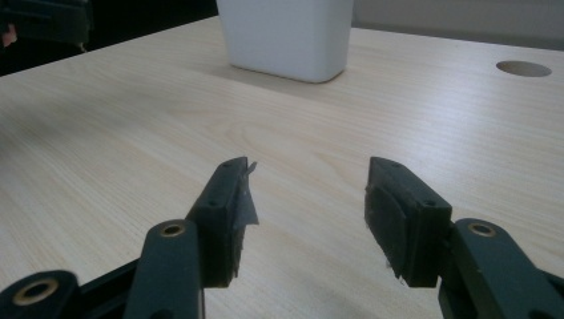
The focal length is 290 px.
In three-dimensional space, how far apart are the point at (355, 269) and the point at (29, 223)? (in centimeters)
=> Approx. 19.2 cm.
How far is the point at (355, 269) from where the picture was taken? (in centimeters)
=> Approx. 13.9 cm.
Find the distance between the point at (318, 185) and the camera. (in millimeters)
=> Approx. 186 mm.
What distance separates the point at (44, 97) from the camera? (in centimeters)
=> Approx. 32.1 cm.
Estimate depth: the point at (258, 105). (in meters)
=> Approx. 0.276 m.
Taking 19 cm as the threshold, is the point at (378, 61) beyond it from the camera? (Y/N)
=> Y.
